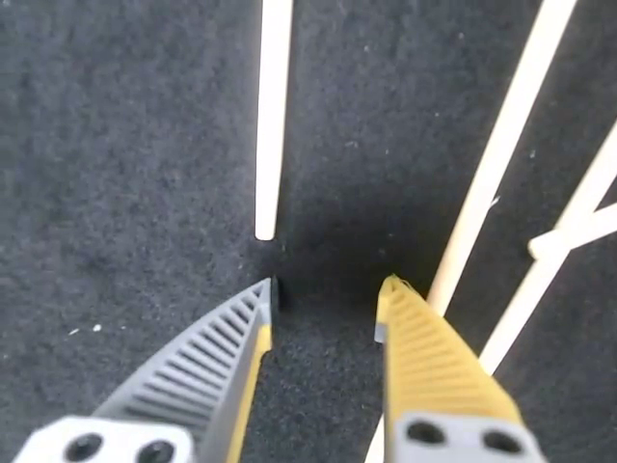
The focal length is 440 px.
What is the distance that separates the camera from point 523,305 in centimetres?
12.0

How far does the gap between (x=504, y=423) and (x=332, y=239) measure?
0.181 ft

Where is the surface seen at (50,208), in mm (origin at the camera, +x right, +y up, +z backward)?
(-61, 4, -109)

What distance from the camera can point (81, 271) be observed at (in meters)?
0.12

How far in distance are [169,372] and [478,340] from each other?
0.281 feet

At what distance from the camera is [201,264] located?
0.12 m

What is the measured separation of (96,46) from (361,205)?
0.228 ft

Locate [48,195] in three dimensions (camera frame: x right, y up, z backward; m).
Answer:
(-0.061, 0.007, -0.108)

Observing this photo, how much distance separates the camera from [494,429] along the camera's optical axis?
0.239ft

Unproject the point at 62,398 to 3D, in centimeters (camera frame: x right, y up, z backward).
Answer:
(-7.2, -5.3, -13.4)

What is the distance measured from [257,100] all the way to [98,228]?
52 millimetres

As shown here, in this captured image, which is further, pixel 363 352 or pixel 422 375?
pixel 363 352

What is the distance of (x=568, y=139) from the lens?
0.10 metres

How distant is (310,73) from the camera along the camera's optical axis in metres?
0.10

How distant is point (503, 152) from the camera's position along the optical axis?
0.10 meters

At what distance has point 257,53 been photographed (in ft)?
0.31

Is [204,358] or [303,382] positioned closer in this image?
[204,358]

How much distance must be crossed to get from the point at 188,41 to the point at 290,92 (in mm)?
24

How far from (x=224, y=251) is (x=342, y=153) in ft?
0.13

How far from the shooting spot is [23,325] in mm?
123
